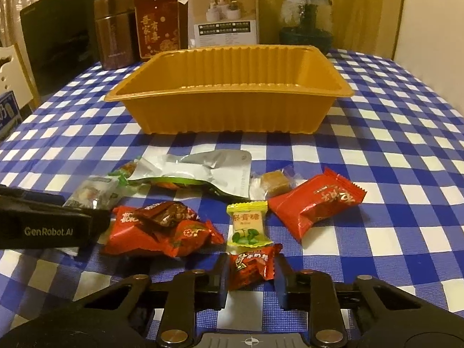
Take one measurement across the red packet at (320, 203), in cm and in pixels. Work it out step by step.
Physical size ≈ 3.3 cm
Opposite edges: (306, 181), (329, 217)
Size in pixels = √((329 − 306)² + (217 − 181)²) = 43 px
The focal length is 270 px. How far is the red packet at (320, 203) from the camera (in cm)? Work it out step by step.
Depth = focal length × physical size / size in pixels = 270 × 3.3 / 43 = 20.7 cm
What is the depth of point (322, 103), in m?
0.261
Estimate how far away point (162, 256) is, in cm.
18.3
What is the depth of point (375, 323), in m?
0.060
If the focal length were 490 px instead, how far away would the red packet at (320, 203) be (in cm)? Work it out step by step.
Depth = focal length × physical size / size in pixels = 490 × 3.3 / 43 = 37.6 cm
